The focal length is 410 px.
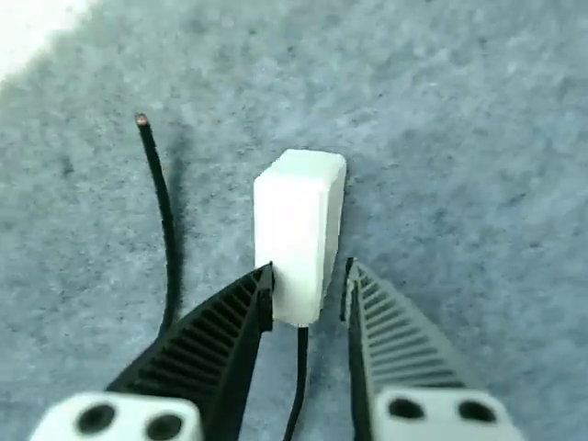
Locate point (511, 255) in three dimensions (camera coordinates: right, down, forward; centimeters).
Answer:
(7.4, 1.2, 14.2)

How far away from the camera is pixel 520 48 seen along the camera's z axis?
11.3 cm

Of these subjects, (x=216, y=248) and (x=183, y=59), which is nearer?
(x=183, y=59)

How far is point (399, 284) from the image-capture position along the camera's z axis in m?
0.147

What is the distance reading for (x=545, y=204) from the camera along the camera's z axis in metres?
0.134

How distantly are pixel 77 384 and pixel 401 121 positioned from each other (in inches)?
6.25

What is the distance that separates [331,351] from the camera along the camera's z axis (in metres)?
0.161

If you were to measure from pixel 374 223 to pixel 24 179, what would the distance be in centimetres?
11.1

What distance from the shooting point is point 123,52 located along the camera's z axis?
11.3 cm

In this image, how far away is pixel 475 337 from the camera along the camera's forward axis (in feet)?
0.521

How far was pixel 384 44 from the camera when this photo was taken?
4.41 inches

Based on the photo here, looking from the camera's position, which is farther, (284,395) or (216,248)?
(284,395)

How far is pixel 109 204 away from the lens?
132 millimetres

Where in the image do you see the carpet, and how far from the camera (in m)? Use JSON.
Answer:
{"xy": [478, 138], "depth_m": 0.124}

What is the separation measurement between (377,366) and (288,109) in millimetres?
73

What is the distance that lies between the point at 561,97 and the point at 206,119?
0.335 feet

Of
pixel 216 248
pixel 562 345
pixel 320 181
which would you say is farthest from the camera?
pixel 562 345

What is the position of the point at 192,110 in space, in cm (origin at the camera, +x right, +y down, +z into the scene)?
(-2.9, -3.2, 11.9)

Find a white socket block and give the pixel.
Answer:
(299, 216)
